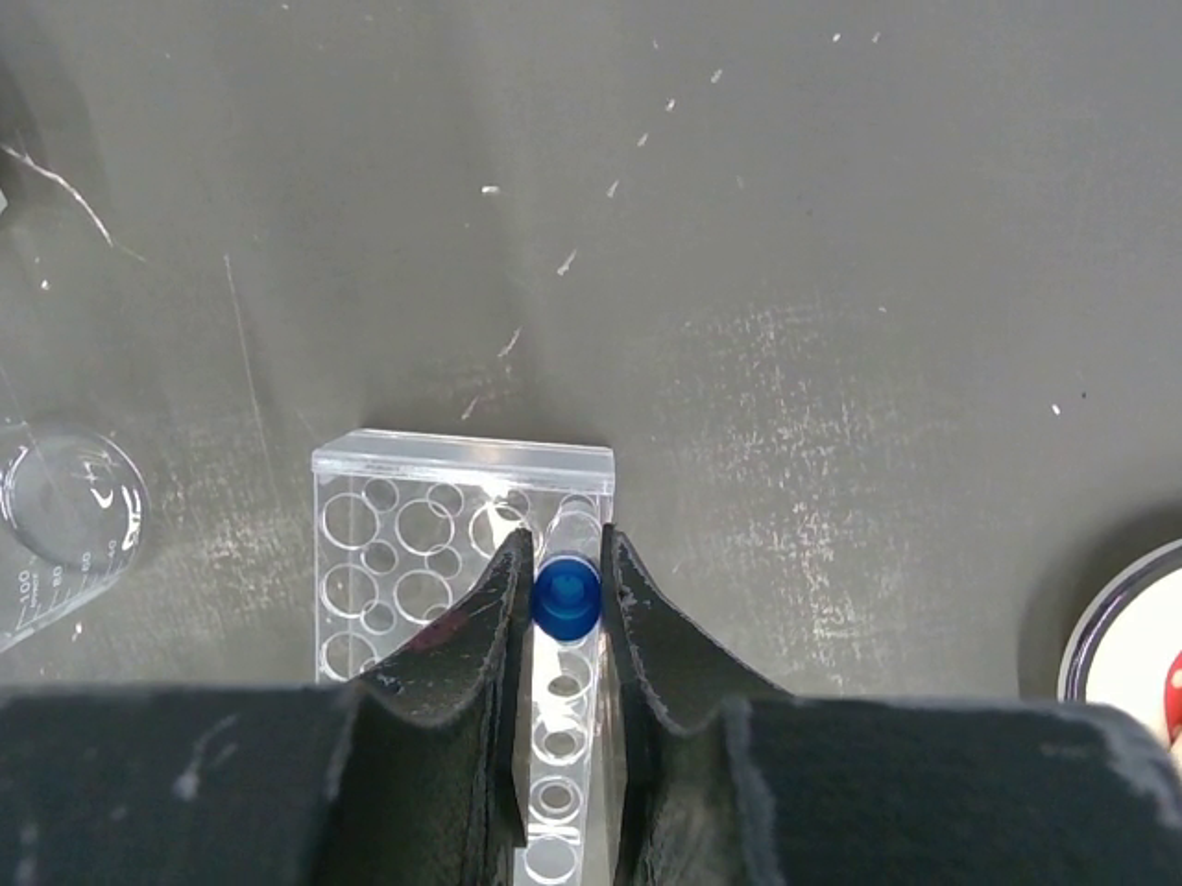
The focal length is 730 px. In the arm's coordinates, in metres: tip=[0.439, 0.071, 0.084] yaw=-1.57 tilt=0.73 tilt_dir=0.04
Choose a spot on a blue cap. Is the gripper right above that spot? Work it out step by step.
Blue cap: at (567, 600)
Going straight down, the gripper lands at: (572, 547)
Offset right in the picture ~ 0.000 m
Offset up in the picture ~ -0.004 m
Picture right, in the arm's axes = (cos(yaw), sin(yaw)) = (cos(-1.57), sin(-1.57)) = (0.001, -1.000)
Picture up, in the arm's axes = (-sin(yaw), cos(yaw)) = (1.000, 0.001)
Move = offset right * picture right + offset up * picture up = 0.000 * (0.001, -1.000) + (-0.004) * (1.000, 0.001) = (-0.004, 0.000) m
New position = tip + move = (0.439, 0.071) + (-0.004, 0.000) = (0.435, 0.071) m
Length of the move = sqrt((-0.004)**2 + 0.000**2) = 0.004 m
Lined up (within 0.02 m)? 0.004 < 0.02, so yes
